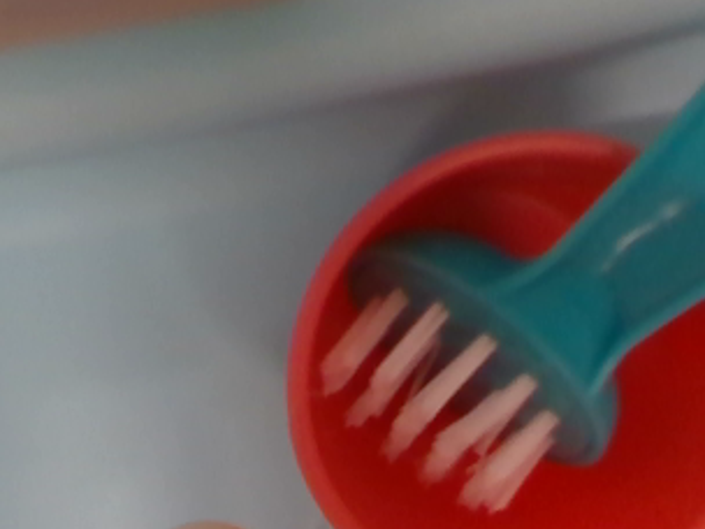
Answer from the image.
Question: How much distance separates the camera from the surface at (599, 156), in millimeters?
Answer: 167 millimeters.

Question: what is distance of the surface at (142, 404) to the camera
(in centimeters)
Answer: 20.5 centimeters.

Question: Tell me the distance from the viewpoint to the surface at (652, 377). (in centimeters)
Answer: 18.9 centimeters.

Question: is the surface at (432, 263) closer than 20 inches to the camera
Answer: Yes.

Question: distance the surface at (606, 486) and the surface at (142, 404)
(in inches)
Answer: 2.6 inches.

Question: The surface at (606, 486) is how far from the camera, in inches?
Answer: 7.4 inches.

